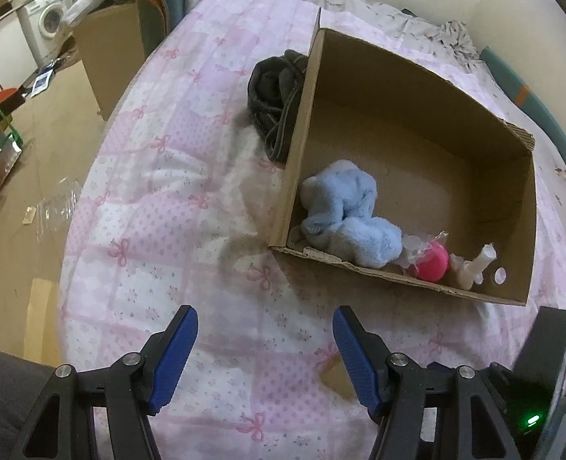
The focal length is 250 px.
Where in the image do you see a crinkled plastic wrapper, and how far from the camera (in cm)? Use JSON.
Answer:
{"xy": [417, 246], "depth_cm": 21.8}

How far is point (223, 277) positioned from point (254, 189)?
0.319 ft

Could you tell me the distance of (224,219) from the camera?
0.726 feet

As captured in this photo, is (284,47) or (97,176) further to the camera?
(284,47)

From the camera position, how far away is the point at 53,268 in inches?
23.18

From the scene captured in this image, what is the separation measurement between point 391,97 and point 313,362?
0.262 m

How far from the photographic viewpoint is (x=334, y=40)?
16.2 centimetres

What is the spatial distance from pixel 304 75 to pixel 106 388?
311 millimetres

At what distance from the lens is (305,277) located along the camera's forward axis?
8.47 inches

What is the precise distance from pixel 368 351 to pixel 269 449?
0.450ft

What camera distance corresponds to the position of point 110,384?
5.1 centimetres

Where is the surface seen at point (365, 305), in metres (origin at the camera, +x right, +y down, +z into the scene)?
(0.076, 0.067, 0.213)

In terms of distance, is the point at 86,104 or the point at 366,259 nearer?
the point at 366,259

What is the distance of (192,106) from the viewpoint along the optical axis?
271mm

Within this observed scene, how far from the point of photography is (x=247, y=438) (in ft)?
0.444

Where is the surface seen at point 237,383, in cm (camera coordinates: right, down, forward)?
(-3.3, 11.8, 16.5)

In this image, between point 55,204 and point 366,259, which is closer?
point 366,259

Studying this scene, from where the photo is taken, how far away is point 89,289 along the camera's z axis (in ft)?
0.543

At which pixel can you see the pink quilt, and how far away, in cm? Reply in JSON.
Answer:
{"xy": [170, 226], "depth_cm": 20.2}
